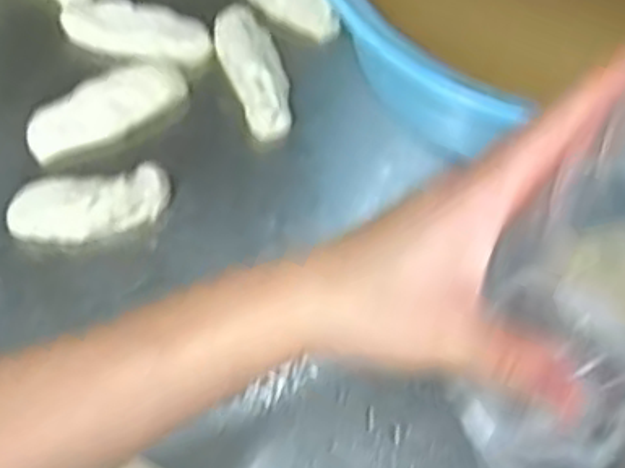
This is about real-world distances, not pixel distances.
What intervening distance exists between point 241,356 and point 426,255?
2.98 inches

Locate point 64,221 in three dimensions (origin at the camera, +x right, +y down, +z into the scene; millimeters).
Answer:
(-182, -9, 654)

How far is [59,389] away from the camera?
1.046 ft

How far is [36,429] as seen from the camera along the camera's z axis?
312 millimetres

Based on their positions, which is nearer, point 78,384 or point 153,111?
point 78,384

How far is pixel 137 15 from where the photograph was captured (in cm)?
75.2

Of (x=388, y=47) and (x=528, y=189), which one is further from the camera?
(x=388, y=47)

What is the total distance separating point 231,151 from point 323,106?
0.09 meters

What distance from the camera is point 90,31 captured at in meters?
0.75

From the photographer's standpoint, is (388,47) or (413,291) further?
(388,47)

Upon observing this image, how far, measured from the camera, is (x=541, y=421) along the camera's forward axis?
473 millimetres

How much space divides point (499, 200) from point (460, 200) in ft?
0.04

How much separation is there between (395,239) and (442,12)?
1.630 ft

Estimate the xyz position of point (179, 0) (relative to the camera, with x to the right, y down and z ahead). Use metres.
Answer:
(-0.118, -0.206, 0.801)

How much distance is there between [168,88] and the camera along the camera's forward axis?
0.72m

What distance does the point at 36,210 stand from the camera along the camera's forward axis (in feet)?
2.16

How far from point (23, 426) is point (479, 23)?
572 millimetres

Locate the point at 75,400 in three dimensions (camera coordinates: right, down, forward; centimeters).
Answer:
(-8.4, 5.9, 31.5)

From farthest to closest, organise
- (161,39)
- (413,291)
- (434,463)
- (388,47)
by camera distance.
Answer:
(161,39)
(388,47)
(434,463)
(413,291)

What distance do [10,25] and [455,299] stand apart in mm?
972

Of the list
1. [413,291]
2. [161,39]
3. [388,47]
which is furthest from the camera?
[161,39]

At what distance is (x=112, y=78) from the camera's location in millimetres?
711

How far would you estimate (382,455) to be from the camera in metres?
0.59
